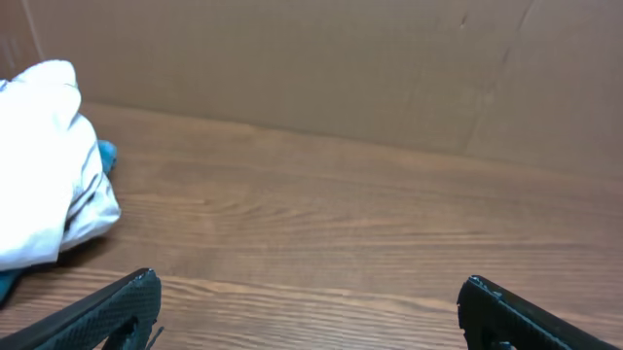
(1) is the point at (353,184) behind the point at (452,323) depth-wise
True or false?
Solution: True.
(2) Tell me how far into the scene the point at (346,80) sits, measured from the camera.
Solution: ~57.0 centimeters.
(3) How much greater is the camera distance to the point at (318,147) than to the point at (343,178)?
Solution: ~8.3 centimeters.
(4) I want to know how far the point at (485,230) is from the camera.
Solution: ~43.2 centimeters.
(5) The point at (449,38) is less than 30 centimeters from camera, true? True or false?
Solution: False.
